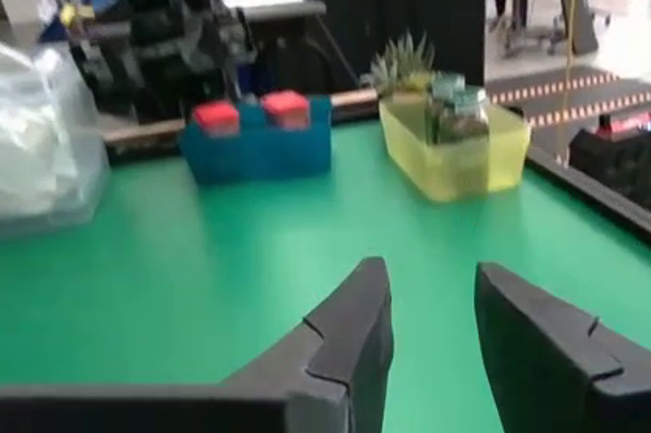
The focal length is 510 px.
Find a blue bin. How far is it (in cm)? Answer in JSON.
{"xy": [255, 152], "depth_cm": 60.3}
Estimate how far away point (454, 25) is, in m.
2.377
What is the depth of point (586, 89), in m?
3.517
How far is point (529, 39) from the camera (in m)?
4.665
